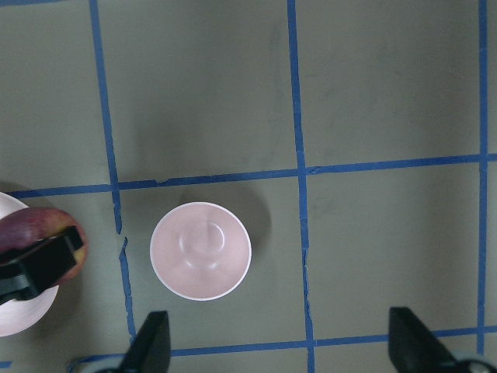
Seen through the front of a slide of this image, which side holds the apple, left or right? left
Would the apple be in the half of this photo touching the neighbouring image if the neighbour went on the right? no
